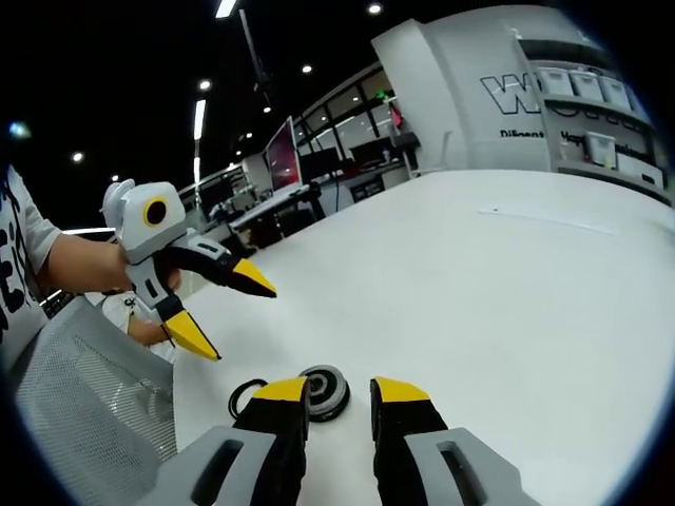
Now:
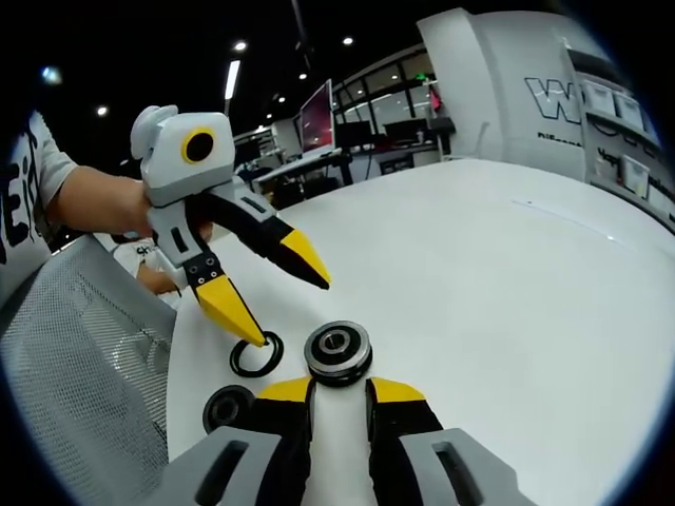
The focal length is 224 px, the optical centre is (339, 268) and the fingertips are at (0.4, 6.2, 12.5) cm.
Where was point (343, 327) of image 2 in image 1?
[321, 371]
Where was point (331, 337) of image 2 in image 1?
[311, 381]
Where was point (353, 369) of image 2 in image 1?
[333, 406]
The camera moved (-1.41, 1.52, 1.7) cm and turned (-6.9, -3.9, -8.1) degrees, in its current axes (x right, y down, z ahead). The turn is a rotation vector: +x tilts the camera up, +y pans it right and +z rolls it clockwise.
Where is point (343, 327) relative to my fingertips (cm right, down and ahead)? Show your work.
In image 1: (321, 371)
Lens distortion: too large to triangulate
Depth by eye ≈ 14.1 cm
Right of the camera = (x − centre x) × depth ÷ focal length = (343 − 339) × 14.1 ÷ 224 = 0.3 cm
Down from the camera = (y − centre y) × depth ÷ focal length = (327 − 268) × 14.1 ÷ 224 = 3.7 cm
Offset = (right, down, depth) − fingertips = (0.3, 3.7, 14.1) − (0.4, 6.2, 12.5) = (-0.1, -2.5, 1.6) cm
Would closing now pinch that exact spot? no
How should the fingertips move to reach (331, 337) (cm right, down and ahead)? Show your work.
In image 1: (311, 381)
Lens distortion: too large to triangulate
Depth by eye ≈ 13.5 cm
Right of the camera = (x − centre x) × depth ÷ focal length = (331 − 339) × 13.5 ÷ 224 = -0.5 cm
Down from the camera = (y − centre y) × depth ÷ focal length = (337 − 268) × 13.5 ÷ 224 = 4.2 cm
Offset = (right, down, depth) − fingertips = (-0.5, 4.2, 13.5) − (0.4, 6.2, 12.5) = (-0.9, -2.0, 1.0) cm
Would closing now pinch that exact spot? no
